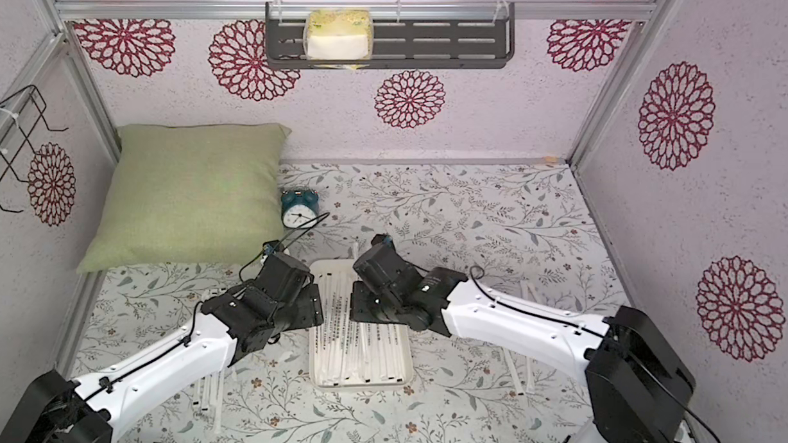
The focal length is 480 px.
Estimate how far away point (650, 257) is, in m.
1.008
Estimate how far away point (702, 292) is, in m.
0.872
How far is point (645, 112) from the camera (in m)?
1.027
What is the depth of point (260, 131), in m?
1.164
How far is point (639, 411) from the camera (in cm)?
44.2
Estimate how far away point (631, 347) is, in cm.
51.0
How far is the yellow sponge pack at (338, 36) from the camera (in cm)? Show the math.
Endpoints: (338, 8), (338, 65)
Physical size ~ 10.9 cm
Apparent size = 65 - 8 = 57 px
Distance = focal length * physical size / apparent size = 480 * 10.9 / 57 = 91.8 cm
